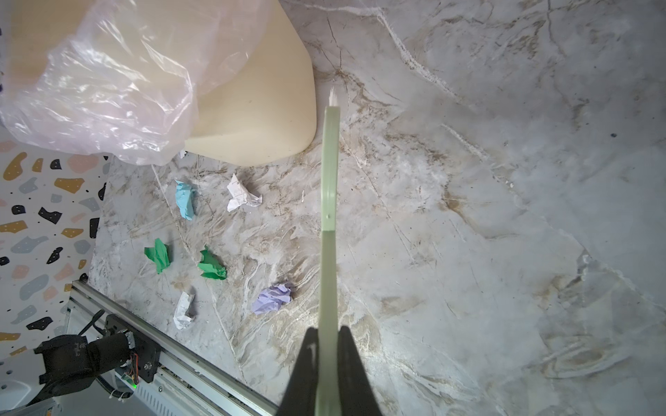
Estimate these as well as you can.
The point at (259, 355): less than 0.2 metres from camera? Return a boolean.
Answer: False
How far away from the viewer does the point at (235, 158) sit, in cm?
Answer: 35.9 centimetres.
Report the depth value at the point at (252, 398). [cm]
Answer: 38.5 centimetres.
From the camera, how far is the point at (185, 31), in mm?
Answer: 149 millimetres.
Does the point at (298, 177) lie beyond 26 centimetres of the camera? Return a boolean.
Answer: True
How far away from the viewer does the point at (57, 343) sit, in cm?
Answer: 42.1 centimetres.
